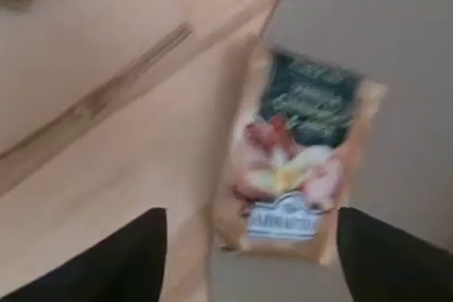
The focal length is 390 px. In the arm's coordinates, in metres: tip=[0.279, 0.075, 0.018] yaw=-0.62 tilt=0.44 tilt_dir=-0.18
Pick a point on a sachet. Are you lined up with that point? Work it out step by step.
Sachet: at (297, 157)
Spot straight below the gripper: (226, 208)
Gap right in the image ≈ 0.026 m
Gap up in the image ≈ 0.016 m
Image right, in the arm's axes = (cos(yaw), sin(yaw)) = (cos(-0.62), sin(-0.62)) = (0.814, -0.581)
Image up, in the arm's axes = (-sin(yaw), cos(yaw)) = (0.581, 0.814)
Move = gap right * image right + gap up * image up = 0.026 * (0.814, -0.581) + 0.016 * (0.581, 0.814) = (0.030, -0.002) m
Target = tip + move = (0.279, 0.075) + (0.030, -0.002) = (0.309, 0.073) m
Length of the move = sqrt(0.030^2 + (-0.002)^2) = 0.030 m
Lined up (within 0.02 m)? 0.030 >= 0.02, so no
